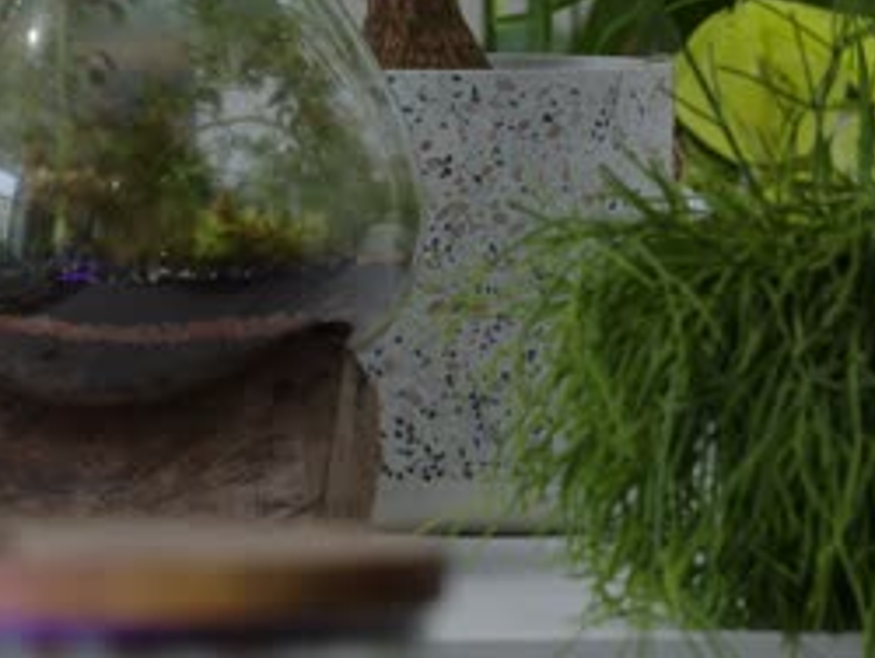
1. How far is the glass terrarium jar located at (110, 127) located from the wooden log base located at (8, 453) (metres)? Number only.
0.15
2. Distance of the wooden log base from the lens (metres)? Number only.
1.89
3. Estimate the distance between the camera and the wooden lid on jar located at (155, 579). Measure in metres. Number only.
1.05
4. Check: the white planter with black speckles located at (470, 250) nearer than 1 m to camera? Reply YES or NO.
NO
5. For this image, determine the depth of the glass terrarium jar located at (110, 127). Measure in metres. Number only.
1.83
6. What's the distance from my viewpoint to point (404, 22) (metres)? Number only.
2.03
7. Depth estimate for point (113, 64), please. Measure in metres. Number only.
1.84
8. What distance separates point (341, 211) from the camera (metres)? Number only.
1.86
